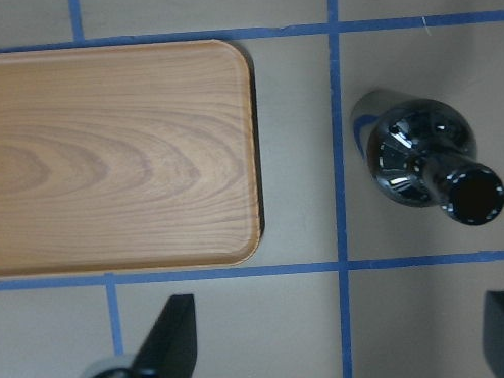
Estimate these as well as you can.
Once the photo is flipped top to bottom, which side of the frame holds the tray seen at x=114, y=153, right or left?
left
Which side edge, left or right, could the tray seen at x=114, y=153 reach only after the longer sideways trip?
right
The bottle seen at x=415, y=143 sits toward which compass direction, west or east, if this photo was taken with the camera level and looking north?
east
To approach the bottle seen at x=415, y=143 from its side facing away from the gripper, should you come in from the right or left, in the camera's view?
right
